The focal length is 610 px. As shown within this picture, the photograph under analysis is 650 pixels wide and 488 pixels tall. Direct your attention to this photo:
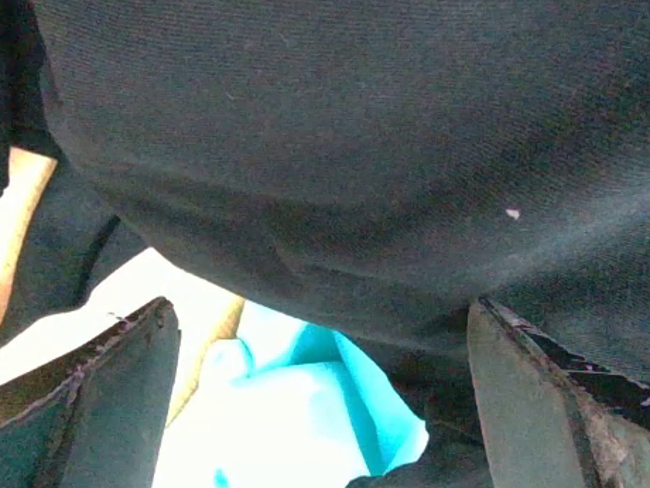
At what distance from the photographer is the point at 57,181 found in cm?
21.4

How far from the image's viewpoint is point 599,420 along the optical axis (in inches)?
3.20

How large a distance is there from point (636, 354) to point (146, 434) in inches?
3.94

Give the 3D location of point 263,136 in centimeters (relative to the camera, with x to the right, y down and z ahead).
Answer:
(-1.3, -2.2, 12.5)

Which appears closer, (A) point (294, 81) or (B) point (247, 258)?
(A) point (294, 81)

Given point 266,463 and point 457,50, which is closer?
point 457,50

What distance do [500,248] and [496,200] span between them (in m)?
0.011

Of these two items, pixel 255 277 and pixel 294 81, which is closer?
pixel 294 81

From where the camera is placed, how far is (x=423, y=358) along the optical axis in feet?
0.536

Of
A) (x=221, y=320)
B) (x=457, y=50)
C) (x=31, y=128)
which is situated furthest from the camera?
(x=221, y=320)

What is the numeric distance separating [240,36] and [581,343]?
0.094m

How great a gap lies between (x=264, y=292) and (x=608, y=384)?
9.2cm

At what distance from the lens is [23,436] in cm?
7.0

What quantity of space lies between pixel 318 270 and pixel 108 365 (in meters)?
0.061

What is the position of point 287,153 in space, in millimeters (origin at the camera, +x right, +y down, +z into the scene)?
(-8, -19, 127)

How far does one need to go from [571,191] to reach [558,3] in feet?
0.104

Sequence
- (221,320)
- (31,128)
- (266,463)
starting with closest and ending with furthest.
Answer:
(31,128), (266,463), (221,320)

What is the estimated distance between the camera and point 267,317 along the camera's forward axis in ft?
0.860

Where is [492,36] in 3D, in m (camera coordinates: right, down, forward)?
(0.027, -0.033, 0.098)

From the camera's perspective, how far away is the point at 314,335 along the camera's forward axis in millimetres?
270

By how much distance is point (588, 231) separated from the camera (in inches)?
4.39

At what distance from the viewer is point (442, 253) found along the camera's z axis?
12.5cm

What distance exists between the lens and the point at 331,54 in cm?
10.8
